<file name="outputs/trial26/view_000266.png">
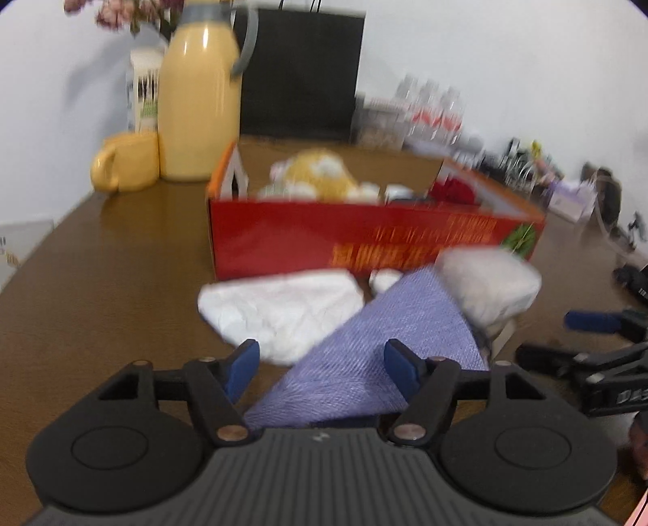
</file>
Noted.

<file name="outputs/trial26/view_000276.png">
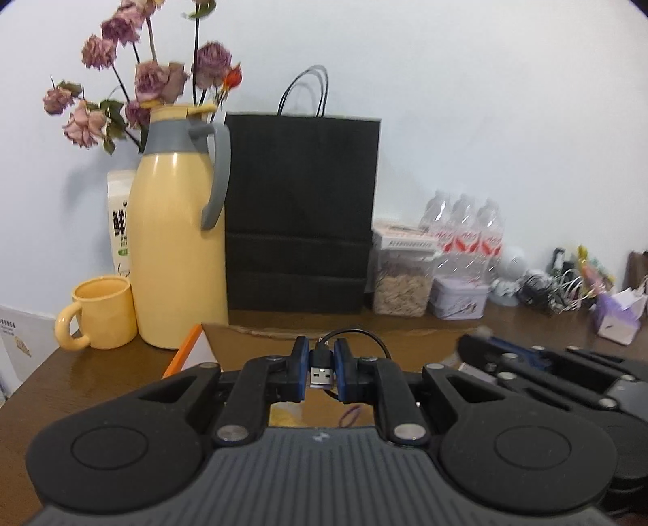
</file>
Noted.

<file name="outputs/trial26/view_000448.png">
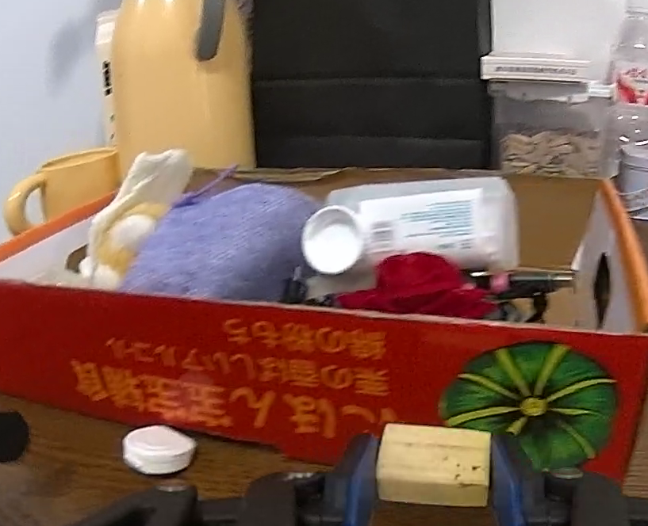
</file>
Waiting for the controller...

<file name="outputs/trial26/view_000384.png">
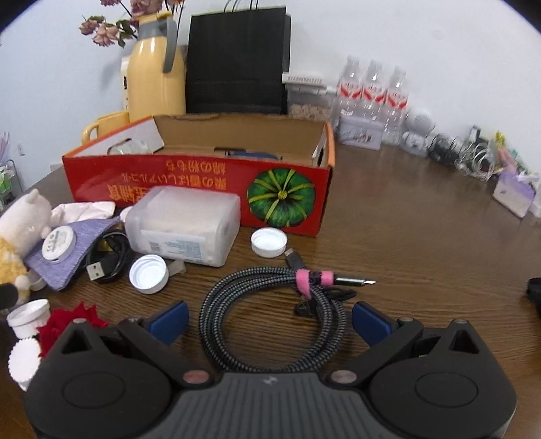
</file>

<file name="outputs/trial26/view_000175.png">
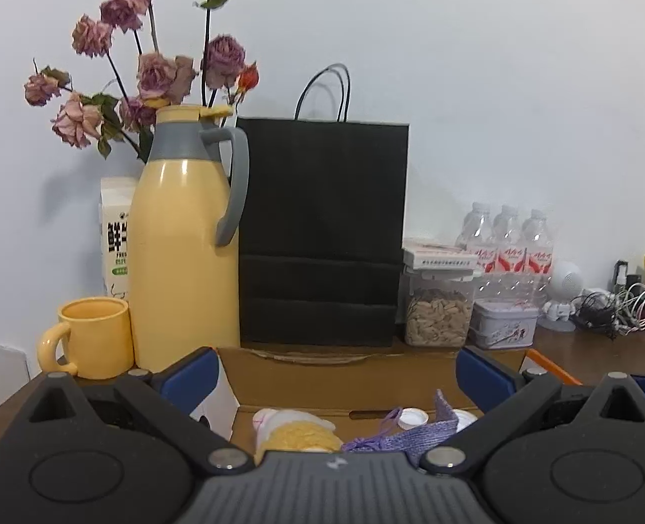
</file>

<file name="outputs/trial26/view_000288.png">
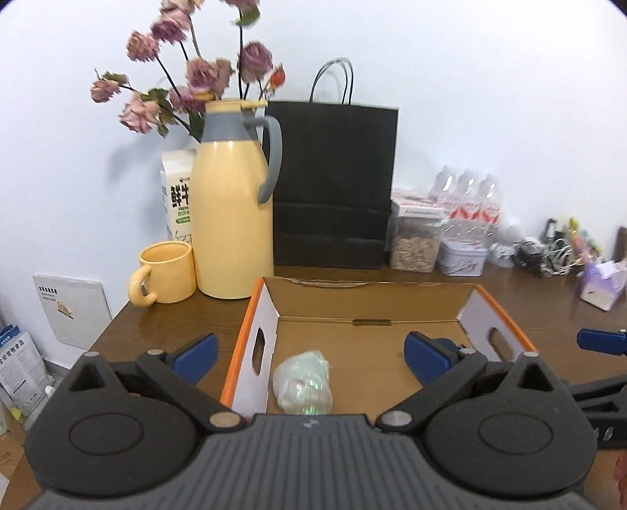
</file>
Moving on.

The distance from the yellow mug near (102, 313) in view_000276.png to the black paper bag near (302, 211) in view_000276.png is 33.4 cm.
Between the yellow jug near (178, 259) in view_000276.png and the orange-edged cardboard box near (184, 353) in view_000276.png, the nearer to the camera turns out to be the orange-edged cardboard box.
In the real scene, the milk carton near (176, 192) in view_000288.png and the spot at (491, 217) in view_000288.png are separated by 69.3 cm, point to point.
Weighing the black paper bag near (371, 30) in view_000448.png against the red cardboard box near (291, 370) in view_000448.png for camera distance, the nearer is the red cardboard box.
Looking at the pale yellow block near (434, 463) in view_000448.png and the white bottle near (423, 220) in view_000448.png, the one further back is the white bottle.
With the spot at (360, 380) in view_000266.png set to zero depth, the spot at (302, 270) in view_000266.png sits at 9.2 cm.
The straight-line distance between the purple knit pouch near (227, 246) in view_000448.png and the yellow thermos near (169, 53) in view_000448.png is 31.2 cm.
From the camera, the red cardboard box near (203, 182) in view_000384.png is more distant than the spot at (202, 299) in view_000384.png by 4.5 cm.
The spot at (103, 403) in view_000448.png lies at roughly 25.5 cm from the camera.
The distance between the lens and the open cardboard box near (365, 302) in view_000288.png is 41.1 cm.
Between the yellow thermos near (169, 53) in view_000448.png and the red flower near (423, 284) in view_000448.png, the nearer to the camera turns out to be the red flower.
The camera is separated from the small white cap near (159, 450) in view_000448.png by 22.1 cm.
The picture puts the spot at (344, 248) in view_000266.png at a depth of 22.4 cm.
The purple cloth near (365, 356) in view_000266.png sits 14.9 cm from the camera.
